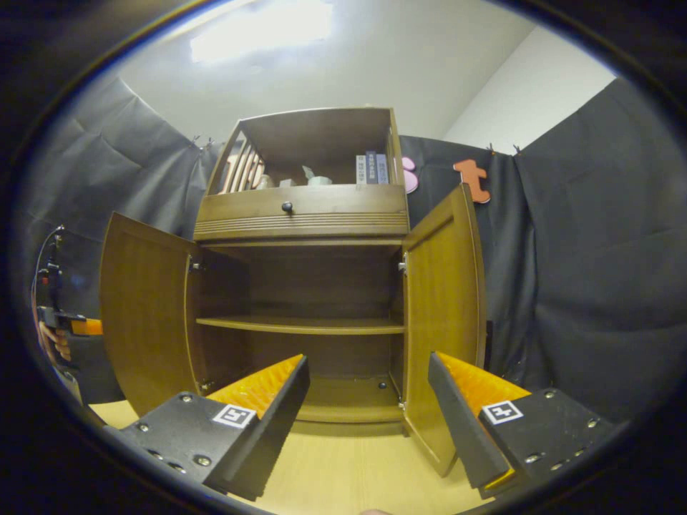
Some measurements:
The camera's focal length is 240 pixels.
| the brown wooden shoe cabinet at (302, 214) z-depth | 508 millimeters |
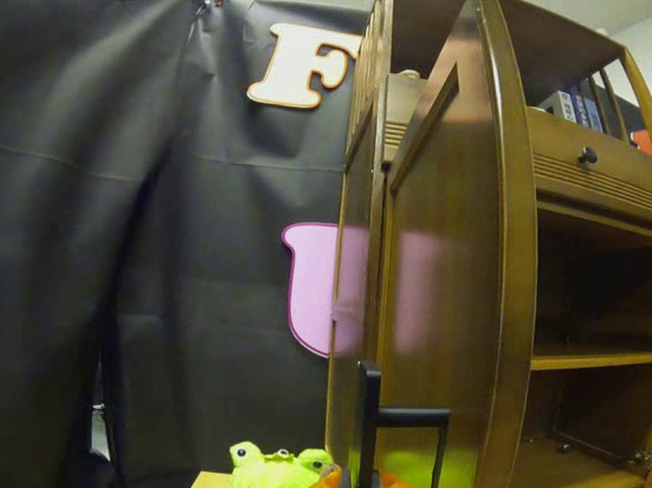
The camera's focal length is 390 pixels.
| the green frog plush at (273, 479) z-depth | 383 millimeters |
